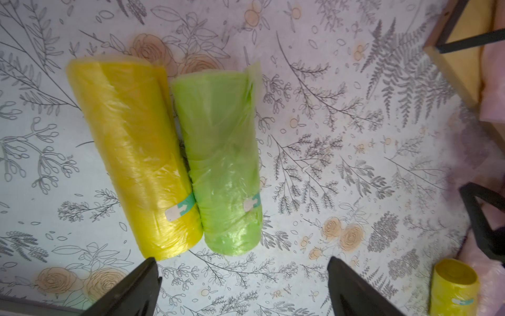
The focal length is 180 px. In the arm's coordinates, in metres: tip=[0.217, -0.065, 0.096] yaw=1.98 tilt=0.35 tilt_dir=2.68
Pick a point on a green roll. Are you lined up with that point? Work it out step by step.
Green roll: at (221, 161)
Where the gripper would land: (232, 221)
Error right in the picture: about -0.007 m
Error up in the picture: about 0.044 m
Picture right, in the arm's axes = (cos(yaw), sin(yaw)) = (cos(1.98), sin(1.98)) = (-0.398, 0.917)
Picture up, in the arm's axes = (-sin(yaw), cos(yaw)) = (-0.917, -0.398)
Move = error right * picture right + error up * picture up = -0.007 * (-0.398, 0.917) + 0.044 * (-0.917, -0.398) = (-0.038, -0.024) m
Goal = tip + move = (0.217, -0.065) + (-0.038, -0.024) = (0.179, -0.089) m
Distance to move = sqrt((-0.038)^2 + (-0.024)^2) = 0.045 m
Lined up (within 0.02 m)? 0.045 >= 0.02, so no
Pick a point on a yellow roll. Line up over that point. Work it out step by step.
Yellow roll: at (136, 156)
Where the gripper would land: (232, 221)
Error right in the picture: about -0.057 m
Error up in the picture: about 0.051 m
Picture right, in the arm's axes = (cos(yaw), sin(yaw)) = (cos(1.98), sin(1.98)) = (-0.398, 0.917)
Picture up, in the arm's axes = (-sin(yaw), cos(yaw)) = (-0.917, -0.398)
Move = error right * picture right + error up * picture up = -0.057 * (-0.398, 0.917) + 0.051 * (-0.917, -0.398) = (-0.024, -0.073) m
Goal = tip + move = (0.217, -0.065) + (-0.024, -0.073) = (0.193, -0.138) m
Distance to move = sqrt((-0.024)^2 + (-0.073)^2) = 0.077 m
Lined up to begin with (within 0.02 m)? 0.077 >= 0.02, so no
